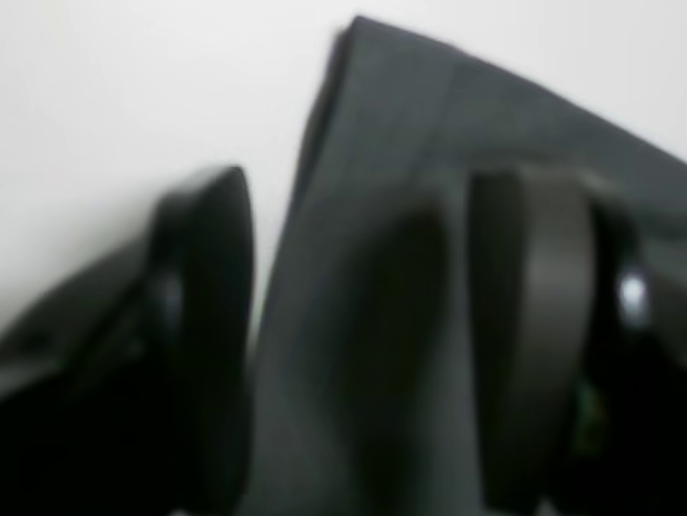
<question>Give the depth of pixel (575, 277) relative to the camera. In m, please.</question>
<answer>About 0.089 m</answer>
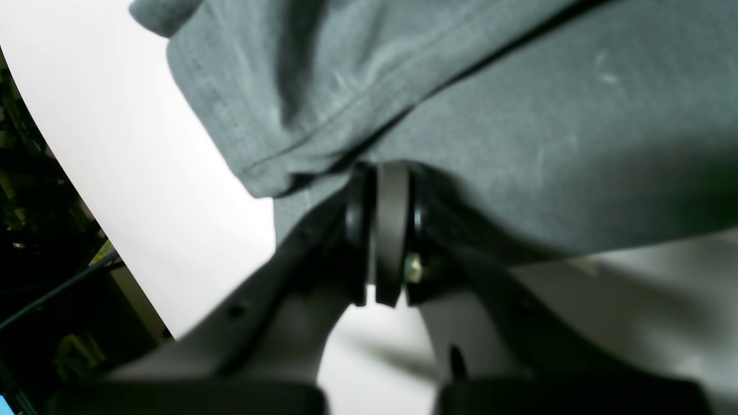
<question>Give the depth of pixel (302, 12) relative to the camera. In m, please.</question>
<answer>About 0.101 m</answer>
